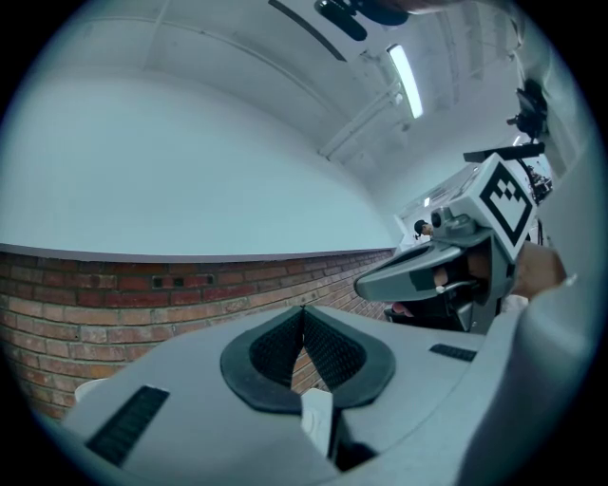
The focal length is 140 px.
The camera is separated from the spot at 360,300 by 1.10 metres.
The spot at 363,265 lies at roughly 1.40 metres from the camera.
In camera coordinates, the spot at 388,203 has a depth of 2.81 metres.
Between the spot at 276,169 and the spot at 338,135, the distance is 1.24 metres.
The depth of the spot at 284,243 is 0.63 metres.
The extra depth of the spot at 311,155 over the spot at 276,169 is 0.60 metres.
The distance between the lens and the spot at 338,135 is 1.53 metres.
The distance from the spot at 388,203 to the spot at 311,155 is 2.21 metres.
